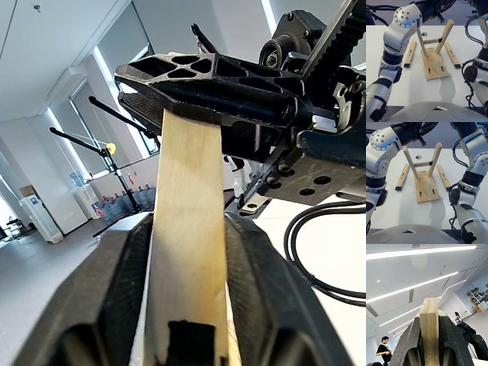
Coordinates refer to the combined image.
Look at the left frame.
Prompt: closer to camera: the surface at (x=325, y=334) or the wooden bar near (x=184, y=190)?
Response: Looks like the surface at (x=325, y=334).

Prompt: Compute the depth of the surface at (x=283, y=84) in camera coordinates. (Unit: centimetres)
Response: 11.5 cm from the camera.

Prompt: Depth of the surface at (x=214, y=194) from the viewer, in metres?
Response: The camera is 0.098 m from the surface at (x=214, y=194).

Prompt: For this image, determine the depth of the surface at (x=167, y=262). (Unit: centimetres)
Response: It's 8.4 cm away.

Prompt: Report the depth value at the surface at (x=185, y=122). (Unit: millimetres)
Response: It's 109 mm away.

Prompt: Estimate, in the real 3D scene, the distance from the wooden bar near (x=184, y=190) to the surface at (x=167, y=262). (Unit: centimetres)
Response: Roughly 3.0 cm.

